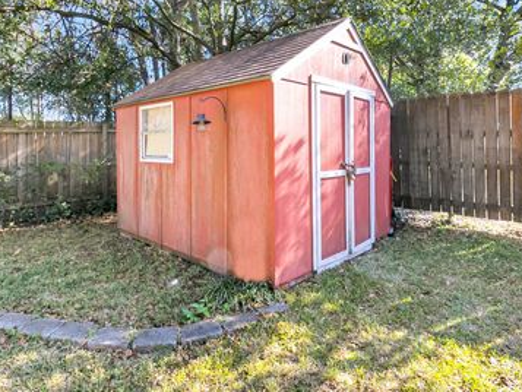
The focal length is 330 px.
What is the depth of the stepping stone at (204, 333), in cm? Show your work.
Endpoints: (180, 337), (221, 326)
Actual size ≈ 36.2 cm
Size in pixels = √((221 - 180)² + (337 - 326)²) = 42 px
Distance = focal length · actual size / size in pixels = 330 · 36.2 / 42 = 284.4 cm
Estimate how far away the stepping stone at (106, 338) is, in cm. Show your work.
Endpoints: (89, 337), (131, 337)
Actual size ≈ 34.2 cm
Size in pixels = 131 - 89 = 42 px
Distance = focal length · actual size / size in pixels = 330 · 34.2 / 42 = 268.7 cm
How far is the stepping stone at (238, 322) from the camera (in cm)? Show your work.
Endpoints: (222, 326), (258, 317)
Actual size ≈ 33.3 cm
Size in pixels = √((258 - 222)² + (326 - 317)²) = 37 px
Distance = focal length · actual size / size in pixels = 330 · 33.3 / 37 = 297.0 cm
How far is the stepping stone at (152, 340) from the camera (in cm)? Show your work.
Endpoints: (132, 341), (179, 334)
Actual size ≈ 37.9 cm
Size in pixels = √((179 - 132)² + (341 - 334)²) = 48 px
Distance = focal length · actual size / size in pixels = 330 · 37.9 / 48 = 260.6 cm
